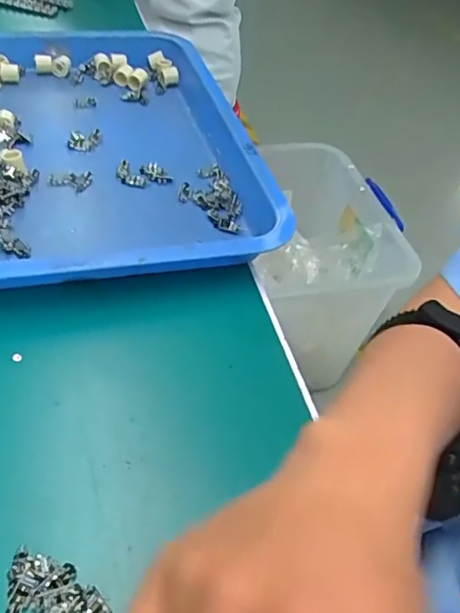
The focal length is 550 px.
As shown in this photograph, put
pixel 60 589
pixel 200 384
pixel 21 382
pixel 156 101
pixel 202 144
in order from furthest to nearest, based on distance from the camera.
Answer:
pixel 156 101
pixel 202 144
pixel 200 384
pixel 21 382
pixel 60 589

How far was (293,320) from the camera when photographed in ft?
3.421

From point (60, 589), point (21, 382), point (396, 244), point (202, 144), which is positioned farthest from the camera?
point (396, 244)

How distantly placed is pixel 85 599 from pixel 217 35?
43.95 inches

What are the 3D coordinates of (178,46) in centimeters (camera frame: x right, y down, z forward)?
(-6.6, -32.6, 71.8)

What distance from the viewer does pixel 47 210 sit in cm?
49.4

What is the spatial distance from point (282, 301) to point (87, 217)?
1.844 ft

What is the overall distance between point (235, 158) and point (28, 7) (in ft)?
1.695

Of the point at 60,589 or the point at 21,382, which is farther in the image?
the point at 21,382

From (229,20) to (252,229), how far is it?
0.830 m

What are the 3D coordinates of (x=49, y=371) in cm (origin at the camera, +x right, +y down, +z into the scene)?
(-13.3, 4.8, 39.7)

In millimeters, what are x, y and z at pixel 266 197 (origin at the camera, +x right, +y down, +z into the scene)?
(31, -95, 497)

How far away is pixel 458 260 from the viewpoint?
36.5cm

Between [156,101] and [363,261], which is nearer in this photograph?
[156,101]

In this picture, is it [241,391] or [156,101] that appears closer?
[241,391]

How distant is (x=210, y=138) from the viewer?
2.000 feet

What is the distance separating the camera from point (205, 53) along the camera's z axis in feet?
3.742

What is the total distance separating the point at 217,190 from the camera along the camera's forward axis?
1.774ft

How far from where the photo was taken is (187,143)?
611 mm

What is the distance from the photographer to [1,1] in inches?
33.26

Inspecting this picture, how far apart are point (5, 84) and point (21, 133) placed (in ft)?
0.428

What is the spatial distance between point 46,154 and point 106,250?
14.4 cm

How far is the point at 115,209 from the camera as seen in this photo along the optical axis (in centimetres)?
50.9
